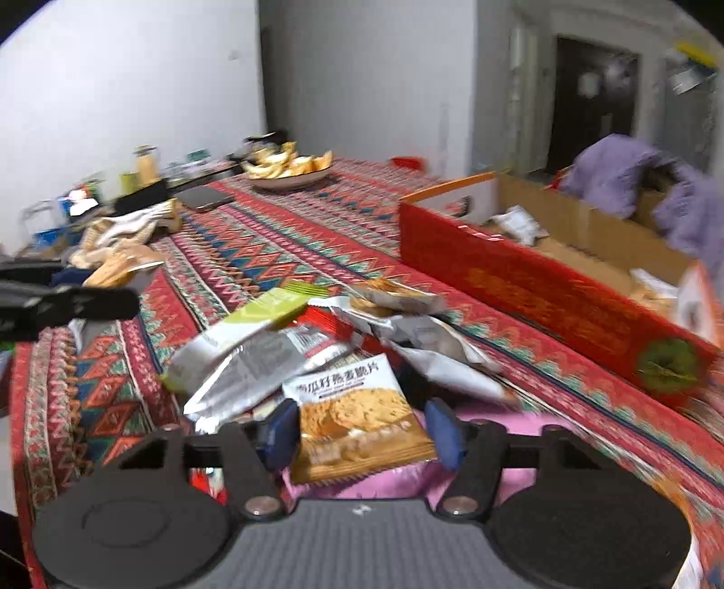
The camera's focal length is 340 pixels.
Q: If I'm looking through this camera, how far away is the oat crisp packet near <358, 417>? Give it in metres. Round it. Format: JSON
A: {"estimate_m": 0.13}
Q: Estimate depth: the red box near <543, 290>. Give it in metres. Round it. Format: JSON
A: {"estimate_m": 0.25}
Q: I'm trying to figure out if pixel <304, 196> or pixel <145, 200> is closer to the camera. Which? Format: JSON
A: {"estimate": "pixel <304, 196>"}
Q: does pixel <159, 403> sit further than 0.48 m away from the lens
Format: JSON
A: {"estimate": false}
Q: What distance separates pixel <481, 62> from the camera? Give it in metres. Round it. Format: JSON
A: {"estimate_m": 1.95}
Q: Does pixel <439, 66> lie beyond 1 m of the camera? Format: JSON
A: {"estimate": true}
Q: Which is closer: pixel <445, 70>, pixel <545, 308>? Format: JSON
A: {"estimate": "pixel <545, 308>"}
